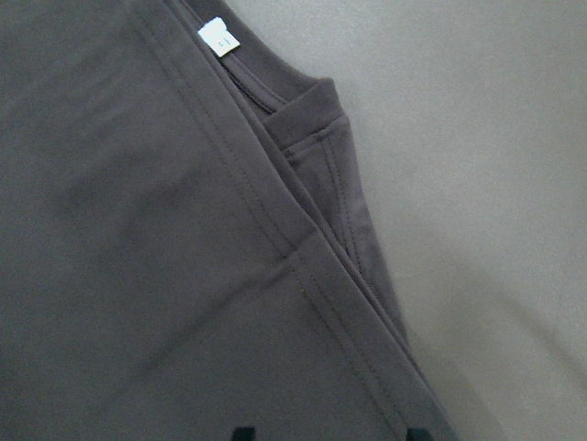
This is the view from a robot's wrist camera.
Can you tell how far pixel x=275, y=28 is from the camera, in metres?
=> 0.206 m
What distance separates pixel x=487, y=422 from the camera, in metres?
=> 0.172 m
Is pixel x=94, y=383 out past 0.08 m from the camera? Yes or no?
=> yes
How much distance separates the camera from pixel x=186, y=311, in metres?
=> 0.194 m
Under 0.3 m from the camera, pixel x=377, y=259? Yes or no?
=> yes
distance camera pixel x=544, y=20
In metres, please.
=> 0.186 m
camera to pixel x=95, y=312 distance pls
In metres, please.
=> 0.202 m
